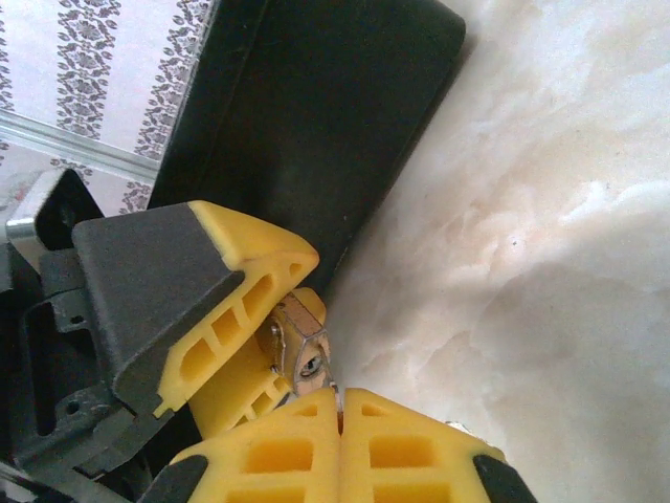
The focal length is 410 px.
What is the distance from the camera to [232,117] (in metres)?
0.148

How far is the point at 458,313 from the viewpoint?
0.441 ft

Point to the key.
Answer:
(334, 386)

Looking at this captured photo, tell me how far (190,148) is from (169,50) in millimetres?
554

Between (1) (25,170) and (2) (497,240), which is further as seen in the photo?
(1) (25,170)

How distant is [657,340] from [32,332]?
14.2 cm

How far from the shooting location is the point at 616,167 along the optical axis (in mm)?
102

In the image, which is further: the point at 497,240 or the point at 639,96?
the point at 497,240

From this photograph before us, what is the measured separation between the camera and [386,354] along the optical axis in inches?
6.31

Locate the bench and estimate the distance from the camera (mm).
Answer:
[544,262], 112 mm

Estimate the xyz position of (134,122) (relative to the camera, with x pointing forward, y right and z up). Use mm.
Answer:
(737, -362, 241)

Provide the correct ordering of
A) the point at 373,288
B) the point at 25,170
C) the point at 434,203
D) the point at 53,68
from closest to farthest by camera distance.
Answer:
the point at 434,203 → the point at 373,288 → the point at 53,68 → the point at 25,170

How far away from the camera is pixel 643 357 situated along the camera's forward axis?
3.42 inches

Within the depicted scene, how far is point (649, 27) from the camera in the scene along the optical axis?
103 mm

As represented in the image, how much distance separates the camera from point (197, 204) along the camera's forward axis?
122 mm

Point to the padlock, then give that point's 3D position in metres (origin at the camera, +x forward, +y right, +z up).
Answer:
(304, 341), at (0.111, -0.008, -0.023)

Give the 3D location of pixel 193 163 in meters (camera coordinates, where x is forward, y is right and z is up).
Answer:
(0.153, -0.053, 0.034)

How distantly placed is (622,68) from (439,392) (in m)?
0.105

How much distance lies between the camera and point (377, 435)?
0.071m

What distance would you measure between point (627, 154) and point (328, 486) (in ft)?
0.335
